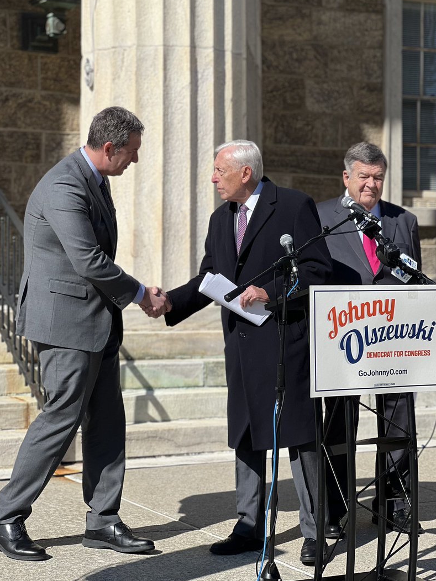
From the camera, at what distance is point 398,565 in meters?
4.53

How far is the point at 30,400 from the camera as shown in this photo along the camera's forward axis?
713cm

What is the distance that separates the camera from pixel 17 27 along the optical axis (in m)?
10.3

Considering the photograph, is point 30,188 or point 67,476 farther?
point 30,188

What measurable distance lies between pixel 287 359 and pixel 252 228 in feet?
2.16

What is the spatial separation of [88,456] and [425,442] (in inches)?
148

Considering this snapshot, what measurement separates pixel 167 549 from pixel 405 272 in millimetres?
1805

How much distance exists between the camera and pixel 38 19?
10.3m

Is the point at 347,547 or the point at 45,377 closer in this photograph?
the point at 347,547

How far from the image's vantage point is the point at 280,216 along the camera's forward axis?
4798 millimetres

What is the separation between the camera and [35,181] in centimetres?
1038

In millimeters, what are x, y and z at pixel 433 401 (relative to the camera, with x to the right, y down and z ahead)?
(1807, 929, 8383)

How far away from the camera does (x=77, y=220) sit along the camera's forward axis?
4560mm

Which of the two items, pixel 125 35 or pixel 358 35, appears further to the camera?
pixel 358 35

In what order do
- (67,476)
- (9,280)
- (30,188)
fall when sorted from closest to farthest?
(67,476)
(9,280)
(30,188)

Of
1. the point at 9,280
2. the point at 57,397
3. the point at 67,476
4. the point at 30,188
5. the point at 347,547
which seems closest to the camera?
the point at 347,547

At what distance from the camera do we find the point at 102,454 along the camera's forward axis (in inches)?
191

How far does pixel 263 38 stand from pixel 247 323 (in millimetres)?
6689

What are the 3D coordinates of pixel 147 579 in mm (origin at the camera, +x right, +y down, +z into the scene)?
(-303, 1241, 4276)

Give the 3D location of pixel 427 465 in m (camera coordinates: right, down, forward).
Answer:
(1.45, 1.21, 6.91)

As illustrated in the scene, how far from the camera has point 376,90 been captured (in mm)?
11270

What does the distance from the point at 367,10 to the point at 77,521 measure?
25.5ft

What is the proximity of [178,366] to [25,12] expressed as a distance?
453cm
